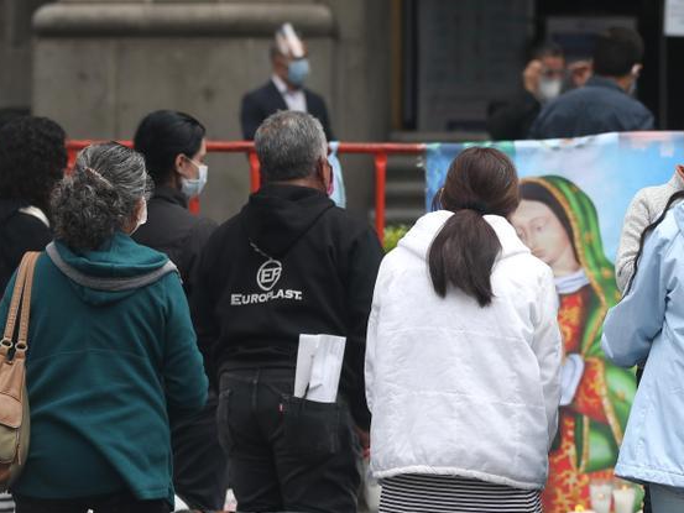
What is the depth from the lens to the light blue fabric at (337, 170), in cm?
1090.6
